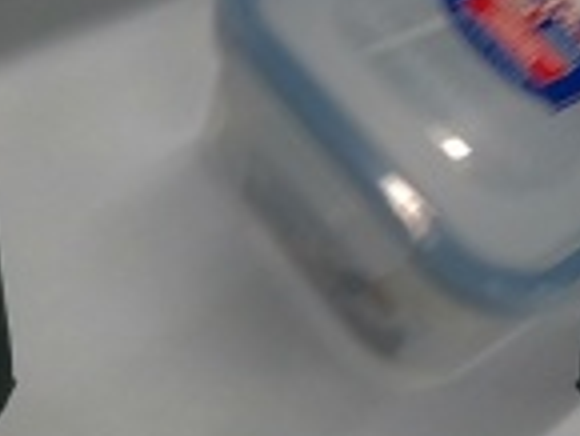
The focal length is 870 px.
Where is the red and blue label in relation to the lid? On top of the lid.
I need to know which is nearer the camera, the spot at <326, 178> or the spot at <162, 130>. The spot at <326, 178>
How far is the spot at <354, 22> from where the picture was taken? 6.7 inches
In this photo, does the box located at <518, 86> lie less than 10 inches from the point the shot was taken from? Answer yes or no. Yes
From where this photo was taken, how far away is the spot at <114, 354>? 6.8 inches
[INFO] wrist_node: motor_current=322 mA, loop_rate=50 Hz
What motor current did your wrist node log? 322 mA
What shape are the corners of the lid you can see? The lid's corners are rounded.
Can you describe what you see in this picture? A blurry close-up shows a clear plastic container with a blue-rimmed lid and a red and blue label, sitting on a pale surface.
